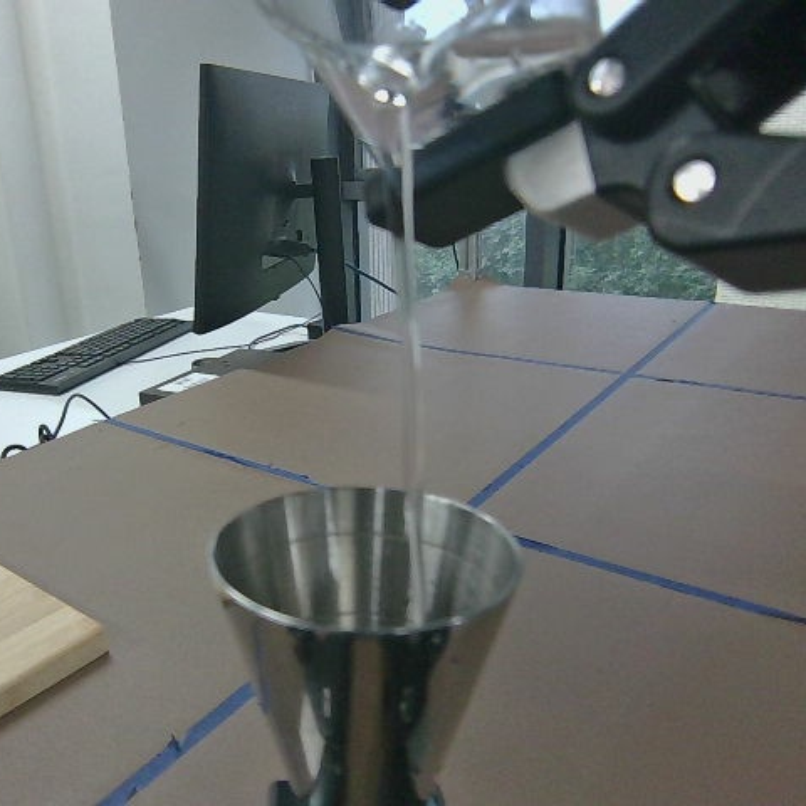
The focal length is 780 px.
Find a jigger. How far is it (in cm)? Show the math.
Location: (366, 655)
Opposite edges: (240, 646), (491, 646)
Size in the image = 491 - 240 = 251 px
Real size: about 5.2 cm
Distance = focal length * real size / size in the image = 780 * 5.2 / 251 = 16.2 cm
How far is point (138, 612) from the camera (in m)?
0.475
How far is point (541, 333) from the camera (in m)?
1.038
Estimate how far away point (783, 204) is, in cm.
8.4
